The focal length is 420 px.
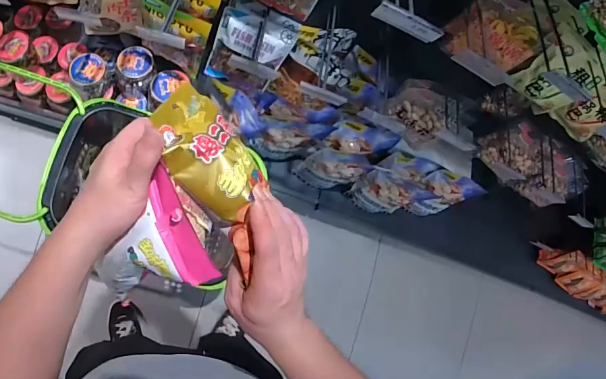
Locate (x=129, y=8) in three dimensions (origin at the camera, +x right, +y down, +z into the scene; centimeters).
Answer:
(-38.0, -43.1, 84.2)

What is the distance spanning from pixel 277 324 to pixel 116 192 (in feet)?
0.633

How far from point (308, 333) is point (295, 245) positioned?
0.315ft

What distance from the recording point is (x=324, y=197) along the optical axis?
1410 mm

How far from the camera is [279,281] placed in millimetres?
369

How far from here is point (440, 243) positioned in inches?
64.00

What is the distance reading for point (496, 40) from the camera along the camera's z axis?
28.95 inches

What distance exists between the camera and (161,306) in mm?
1204

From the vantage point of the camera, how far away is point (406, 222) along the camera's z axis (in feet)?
5.072

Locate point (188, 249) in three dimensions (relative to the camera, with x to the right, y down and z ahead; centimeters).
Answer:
(-9.8, 5.2, 34.7)

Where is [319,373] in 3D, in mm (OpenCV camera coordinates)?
(22, 176, 377)

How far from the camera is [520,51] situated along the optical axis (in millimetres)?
740

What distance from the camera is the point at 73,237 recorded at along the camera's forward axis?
0.308 meters

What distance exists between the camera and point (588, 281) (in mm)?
1527
